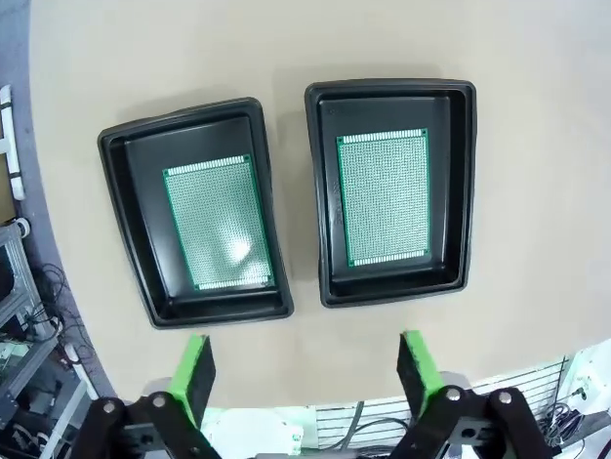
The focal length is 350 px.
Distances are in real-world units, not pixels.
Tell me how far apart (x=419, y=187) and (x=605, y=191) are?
262mm

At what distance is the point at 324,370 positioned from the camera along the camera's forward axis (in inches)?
14.82

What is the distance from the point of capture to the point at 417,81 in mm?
243

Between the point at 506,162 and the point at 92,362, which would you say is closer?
the point at 506,162

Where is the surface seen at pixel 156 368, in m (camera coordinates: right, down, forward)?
(-0.177, 0.165, 0.371)

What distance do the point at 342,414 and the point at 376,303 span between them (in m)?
0.392

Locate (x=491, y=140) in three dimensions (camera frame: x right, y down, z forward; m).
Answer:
(0.174, -0.084, 0.291)

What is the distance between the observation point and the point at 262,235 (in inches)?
12.37

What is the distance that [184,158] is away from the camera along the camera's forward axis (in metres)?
0.287

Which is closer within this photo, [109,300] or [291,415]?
[109,300]

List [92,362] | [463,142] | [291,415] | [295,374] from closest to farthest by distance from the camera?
[463,142]
[295,374]
[291,415]
[92,362]

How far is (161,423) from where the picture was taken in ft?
0.279

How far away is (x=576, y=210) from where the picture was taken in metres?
0.319

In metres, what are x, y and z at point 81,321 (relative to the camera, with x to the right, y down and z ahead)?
(-1.048, 0.429, 1.375)

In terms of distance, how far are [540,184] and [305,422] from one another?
545 mm

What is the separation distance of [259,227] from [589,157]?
36.9cm

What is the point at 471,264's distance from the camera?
0.336 m

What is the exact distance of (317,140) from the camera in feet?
0.861

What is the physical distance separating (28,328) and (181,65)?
1524 millimetres

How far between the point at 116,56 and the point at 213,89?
0.322 ft

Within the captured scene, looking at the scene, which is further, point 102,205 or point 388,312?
point 388,312

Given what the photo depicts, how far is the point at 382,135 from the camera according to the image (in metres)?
0.285

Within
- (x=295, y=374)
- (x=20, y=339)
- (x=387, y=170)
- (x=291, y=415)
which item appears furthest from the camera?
(x=20, y=339)
